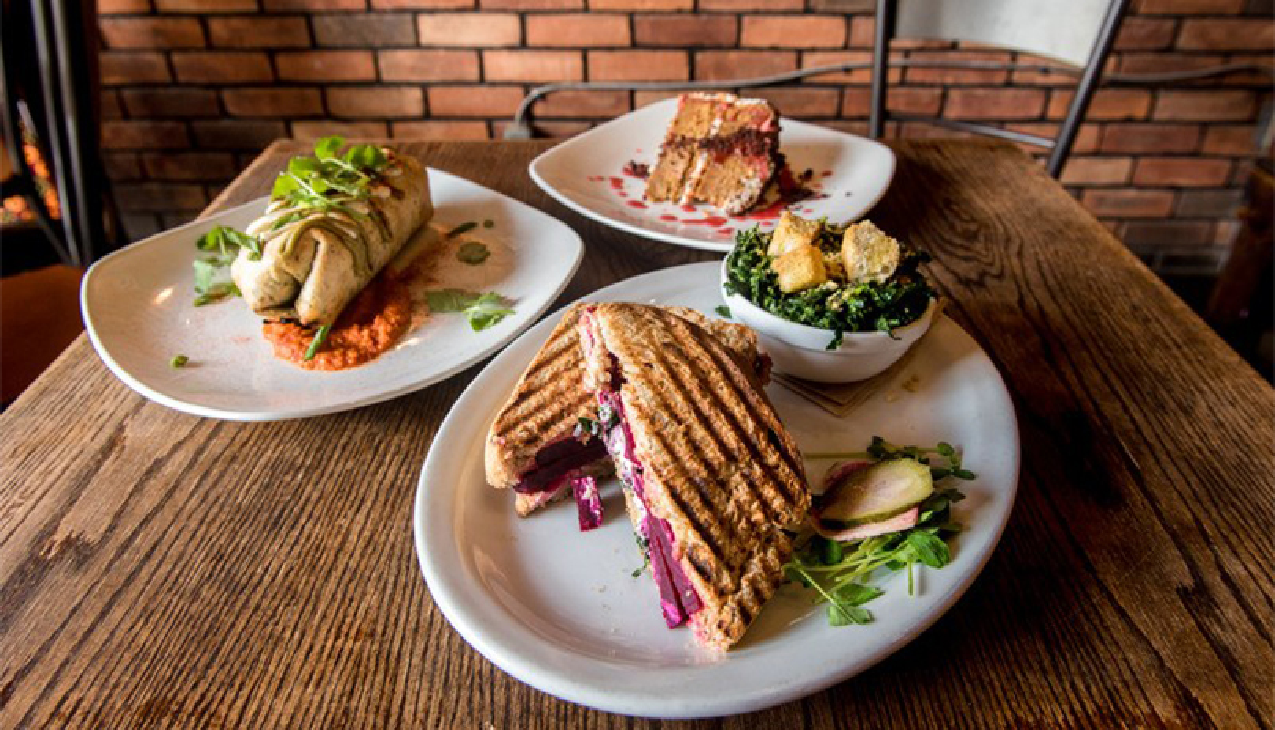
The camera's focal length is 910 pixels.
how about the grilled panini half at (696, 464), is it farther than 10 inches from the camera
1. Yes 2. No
1. Yes
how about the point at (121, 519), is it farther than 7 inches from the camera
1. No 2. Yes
2. Yes
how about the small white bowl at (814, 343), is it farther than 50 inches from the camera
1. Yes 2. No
2. No
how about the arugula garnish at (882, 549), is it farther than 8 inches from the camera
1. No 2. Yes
2. Yes
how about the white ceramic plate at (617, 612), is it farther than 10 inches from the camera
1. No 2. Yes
2. Yes
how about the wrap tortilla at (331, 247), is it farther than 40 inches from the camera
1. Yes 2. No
2. No
